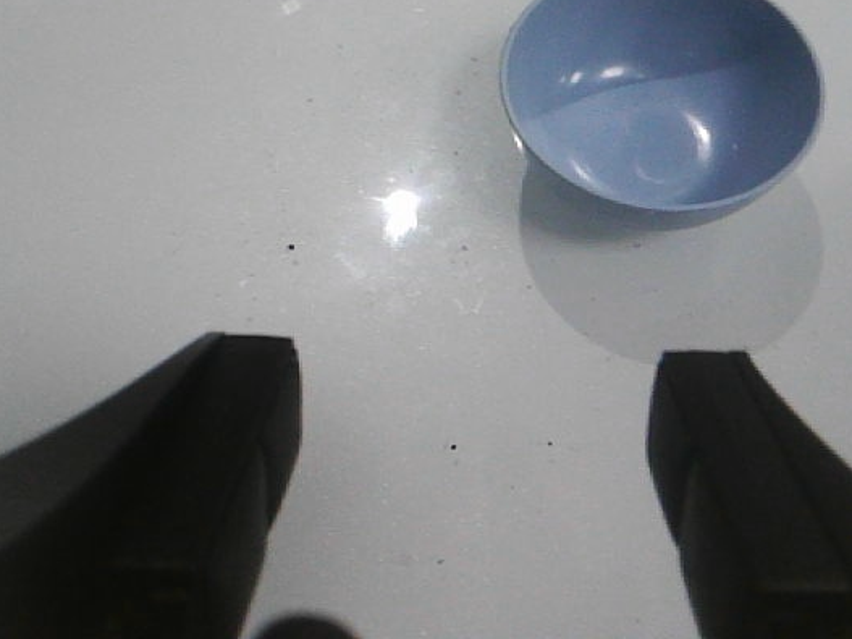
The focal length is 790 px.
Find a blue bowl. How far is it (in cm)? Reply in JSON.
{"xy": [662, 84], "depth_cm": 39.0}
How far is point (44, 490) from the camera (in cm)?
7.6
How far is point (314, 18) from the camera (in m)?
0.42
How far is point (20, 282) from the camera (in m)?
0.35
